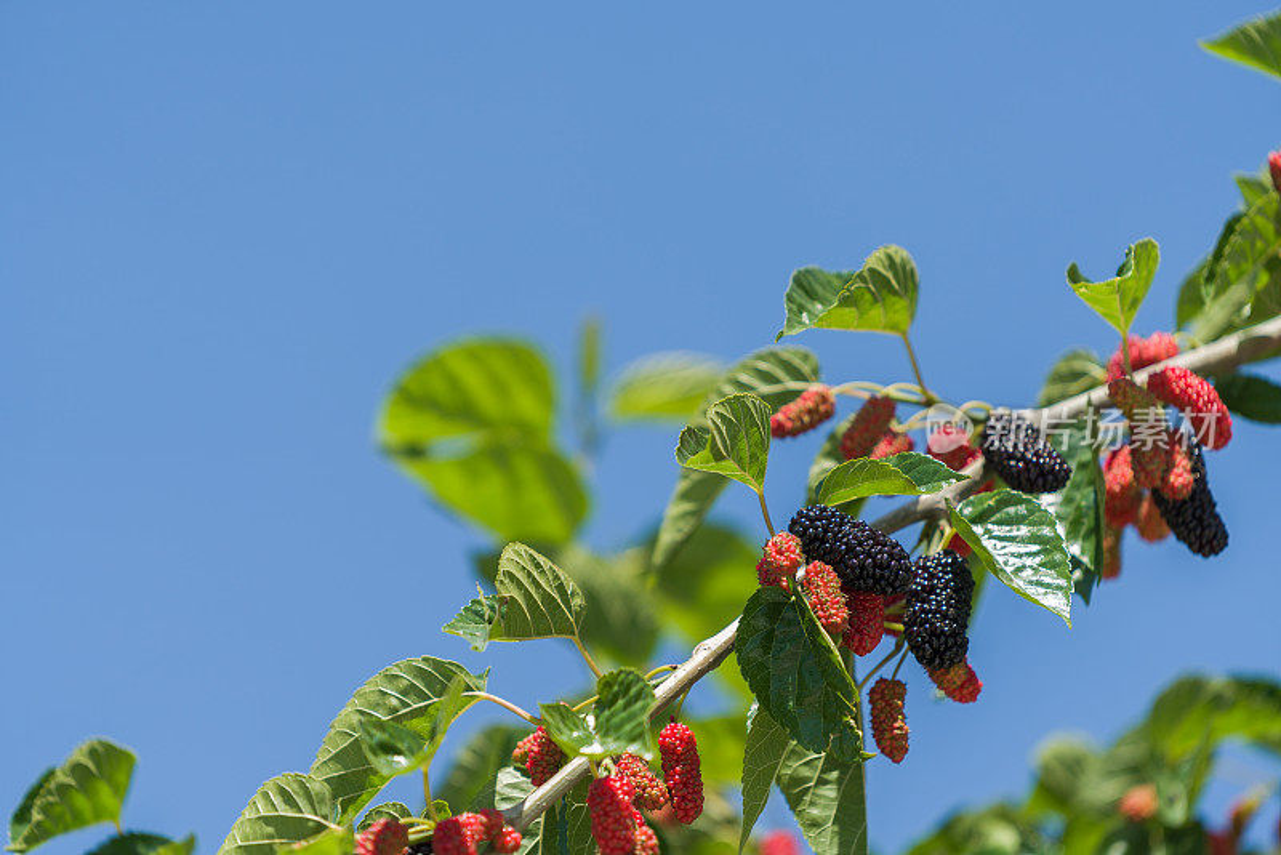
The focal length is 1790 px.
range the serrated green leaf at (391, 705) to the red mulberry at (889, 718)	10.1cm
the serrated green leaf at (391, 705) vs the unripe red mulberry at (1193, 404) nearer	the serrated green leaf
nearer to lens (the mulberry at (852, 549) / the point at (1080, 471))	the mulberry at (852, 549)
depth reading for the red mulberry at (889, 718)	36.5cm
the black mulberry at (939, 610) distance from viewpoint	36.2cm
